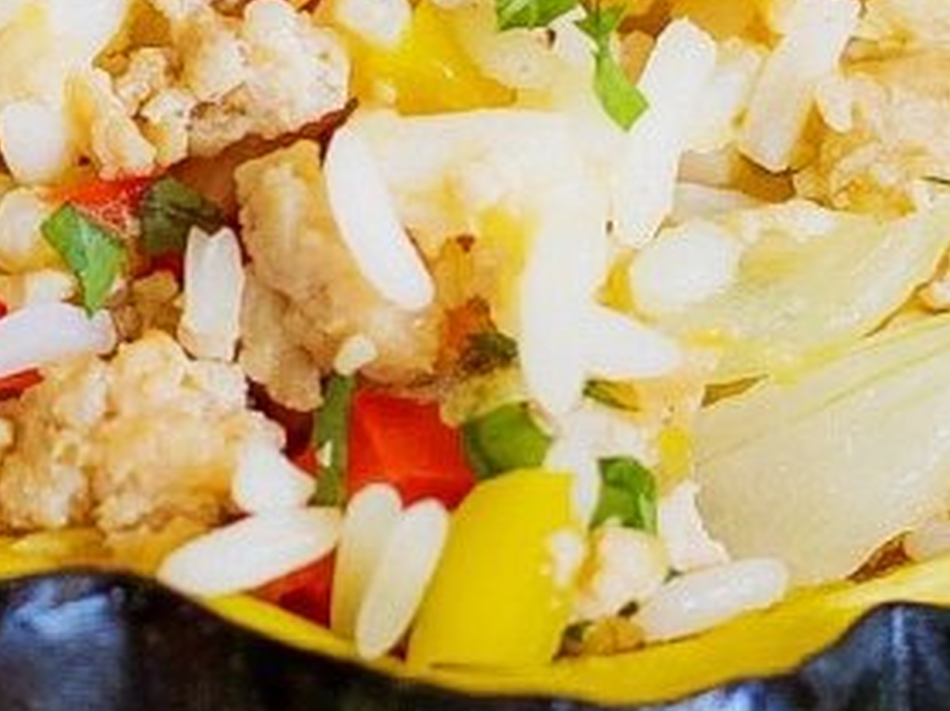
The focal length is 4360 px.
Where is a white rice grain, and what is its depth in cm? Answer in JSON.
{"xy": [658, 130], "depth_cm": 20.5}
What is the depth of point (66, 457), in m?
0.20
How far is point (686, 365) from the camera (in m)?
0.20
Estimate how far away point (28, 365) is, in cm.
20.1
